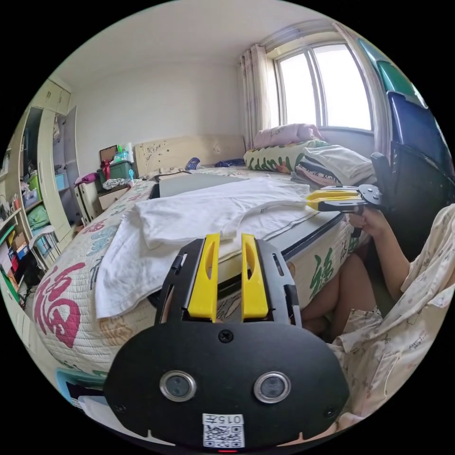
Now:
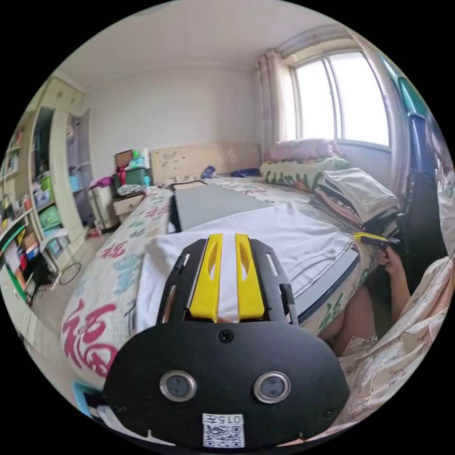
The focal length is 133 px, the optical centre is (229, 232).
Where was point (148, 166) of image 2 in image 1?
[132, 160]
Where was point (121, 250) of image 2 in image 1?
[100, 225]
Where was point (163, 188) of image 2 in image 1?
[147, 180]
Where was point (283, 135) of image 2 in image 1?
[266, 125]
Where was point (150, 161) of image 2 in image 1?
[135, 155]
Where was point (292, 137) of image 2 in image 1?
[275, 126]
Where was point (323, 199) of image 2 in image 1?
[304, 175]
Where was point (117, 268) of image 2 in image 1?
[94, 238]
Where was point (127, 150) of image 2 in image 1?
[112, 146]
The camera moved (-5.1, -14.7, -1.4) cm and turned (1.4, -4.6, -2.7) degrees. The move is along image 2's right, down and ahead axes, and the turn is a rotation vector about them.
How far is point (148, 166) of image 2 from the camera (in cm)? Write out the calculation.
Match in image 1: (132, 160)
Lens distortion: too large to triangulate
Depth by eye ~ 244.0 cm
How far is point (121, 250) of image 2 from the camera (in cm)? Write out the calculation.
Match in image 1: (100, 225)
Lens distortion: too large to triangulate
Depth by eye ~ 56.1 cm
